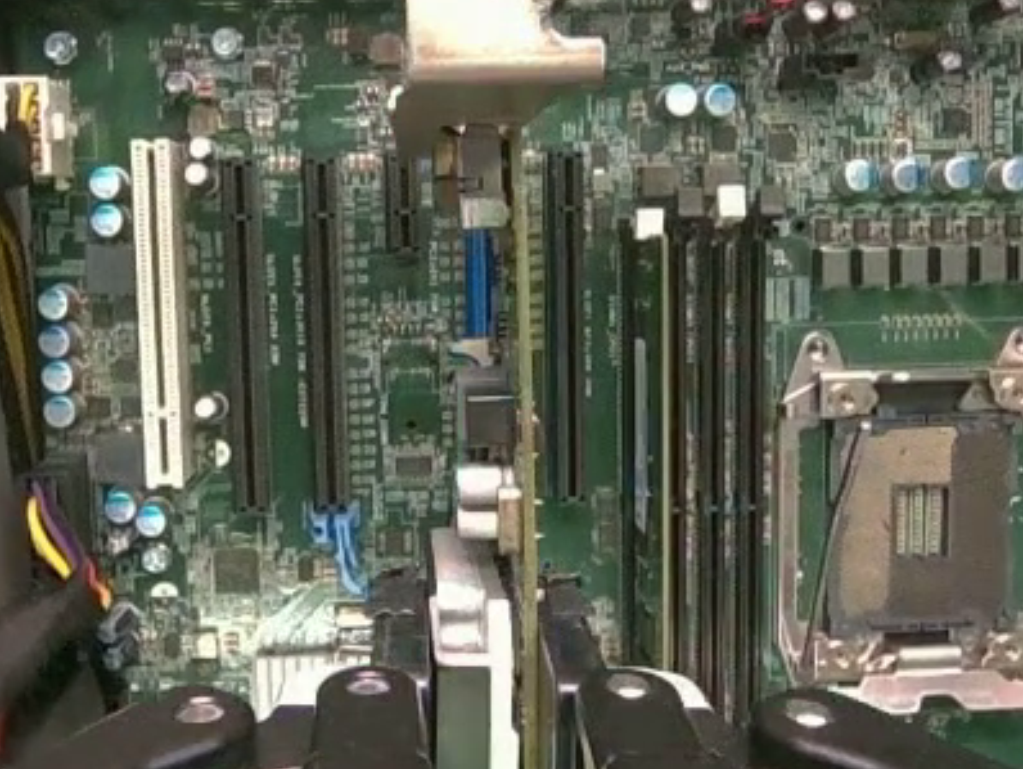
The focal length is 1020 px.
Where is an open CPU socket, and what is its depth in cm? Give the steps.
Pixel: (916, 525)
Opposite edges: (917, 369), (917, 708)
Span in the image = 708 - 369 = 339 px
Physical span: about 8.9 cm
Distance = focal length * physical span / span in the image = 1020 * 8.9 / 339 = 26.8 cm
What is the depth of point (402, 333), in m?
0.262
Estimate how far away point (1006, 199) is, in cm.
26.3
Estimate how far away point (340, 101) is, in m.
0.257
